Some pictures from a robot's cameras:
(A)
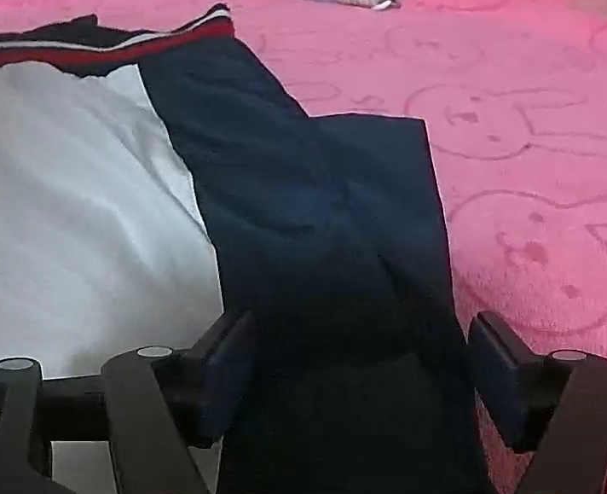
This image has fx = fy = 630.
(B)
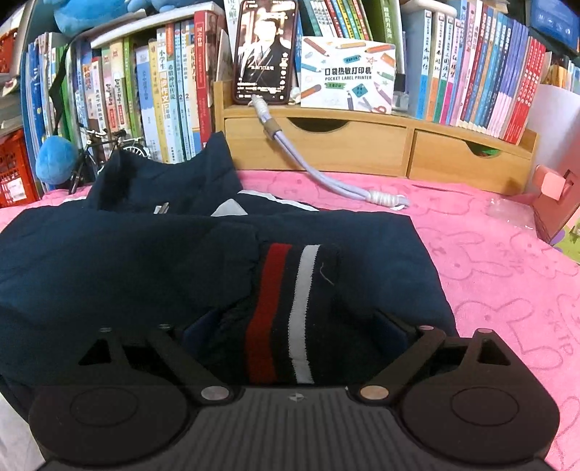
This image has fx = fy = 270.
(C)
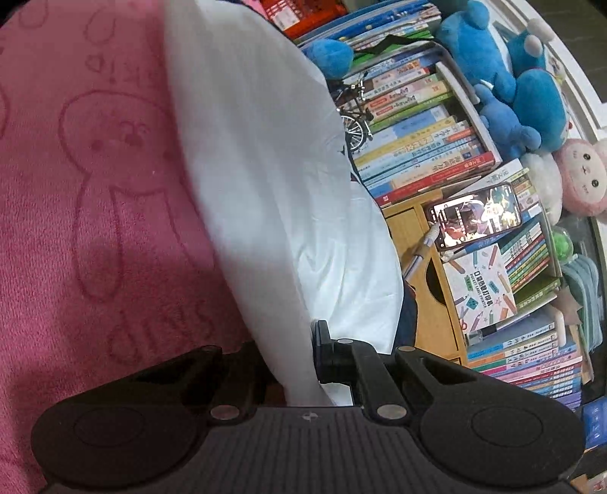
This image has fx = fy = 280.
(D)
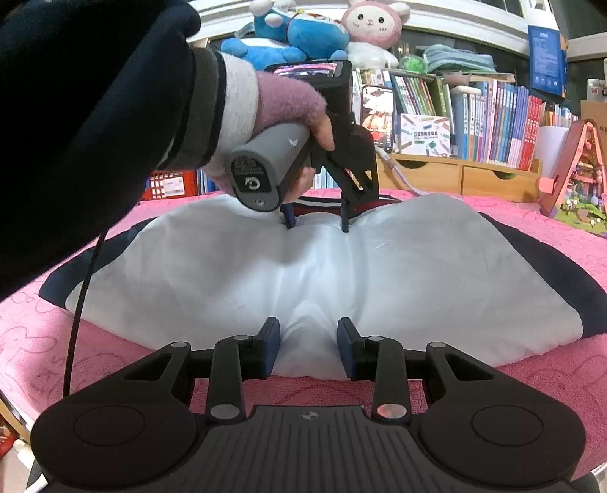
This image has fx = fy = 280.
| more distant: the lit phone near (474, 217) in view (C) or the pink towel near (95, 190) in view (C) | The lit phone. |
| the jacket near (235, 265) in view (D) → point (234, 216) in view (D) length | 7 centimetres. |
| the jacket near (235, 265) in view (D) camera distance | 21 centimetres. |
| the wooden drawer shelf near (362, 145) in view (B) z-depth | 31 centimetres. |
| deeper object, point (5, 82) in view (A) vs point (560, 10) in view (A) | Point (560, 10) in view (A). |
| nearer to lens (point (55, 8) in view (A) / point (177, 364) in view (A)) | Point (177, 364) in view (A). |
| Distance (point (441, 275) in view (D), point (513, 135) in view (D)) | 63 centimetres. |
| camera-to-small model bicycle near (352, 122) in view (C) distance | 42 centimetres. |
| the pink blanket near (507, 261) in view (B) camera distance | 20 centimetres. |
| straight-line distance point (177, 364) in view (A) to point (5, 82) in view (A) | 16 centimetres. |
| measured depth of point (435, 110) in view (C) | 39 centimetres. |
